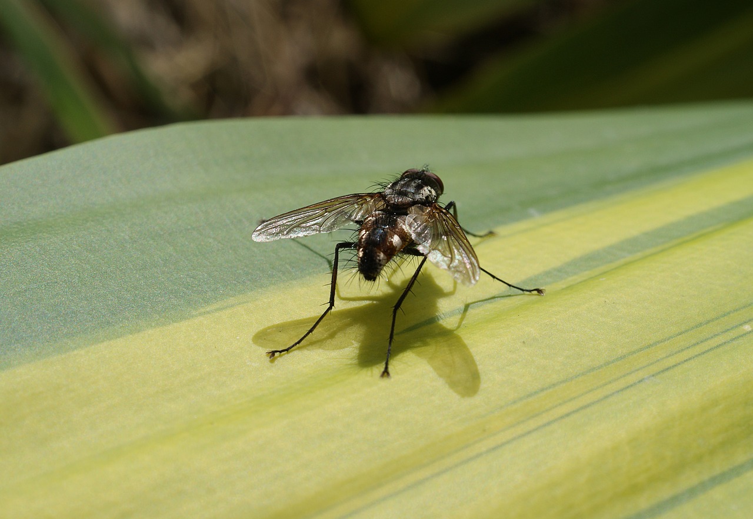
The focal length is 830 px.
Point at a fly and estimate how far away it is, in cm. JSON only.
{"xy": [387, 236], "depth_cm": 4.9}
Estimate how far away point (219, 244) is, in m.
0.046
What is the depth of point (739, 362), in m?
0.038
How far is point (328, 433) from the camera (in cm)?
3.6
